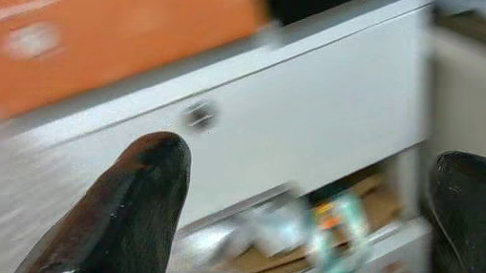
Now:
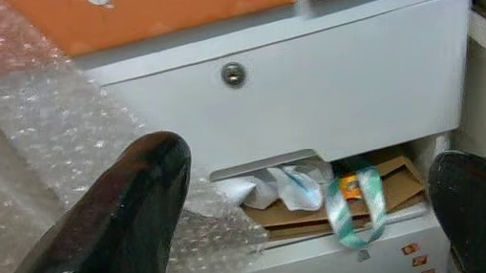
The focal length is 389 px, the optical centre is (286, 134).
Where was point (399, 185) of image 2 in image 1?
[373, 206]
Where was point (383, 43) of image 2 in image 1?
[349, 66]
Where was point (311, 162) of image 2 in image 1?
[286, 196]
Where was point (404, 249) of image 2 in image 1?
[385, 270]
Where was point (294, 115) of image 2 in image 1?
[267, 149]
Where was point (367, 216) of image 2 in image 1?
[345, 243]
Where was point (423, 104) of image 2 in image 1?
[391, 122]
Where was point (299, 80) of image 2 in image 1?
[269, 113]
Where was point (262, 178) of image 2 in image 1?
[237, 221]
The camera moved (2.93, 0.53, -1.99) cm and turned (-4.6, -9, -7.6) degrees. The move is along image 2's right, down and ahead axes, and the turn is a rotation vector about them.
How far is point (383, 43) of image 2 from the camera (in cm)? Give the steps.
Match in image 1: (349, 66)
Lens distortion: small
Without the rotation = (349, 66) rotated by (4.6, 9, 7.6) degrees = (427, 44)
Shift in x = 427 − 383 = 44 px
Pixels from centre = 427 − 286 = 141 px
Depth = (focal length × move right − pixels from centre × move ahead) ÷ shift = (389 × 2.93 − 141 × (-1.99)) ÷ 44 = (1139.77 − (-280.59)) ÷ 44 = 1420.36 ÷ 44 = 32.3 cm
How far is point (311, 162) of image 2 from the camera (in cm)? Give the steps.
Match in image 1: (286, 196)
Lens distortion: small
Without the rotation = (286, 196) rotated by (4.6, 9, 7.6) degrees = (341, 168)
Shift in x = 341 − 311 = 30 px
Pixels from centre = 341 − 286 = 55 px
Depth = (focal length × move right − pixels from centre × move ahead) ÷ shift = (389 × 2.93 − 55 × (-1.99)) ÷ 30 = (1139.77 − (-109.45)) ÷ 30 = 1249.22 ÷ 30 = 41.6 cm
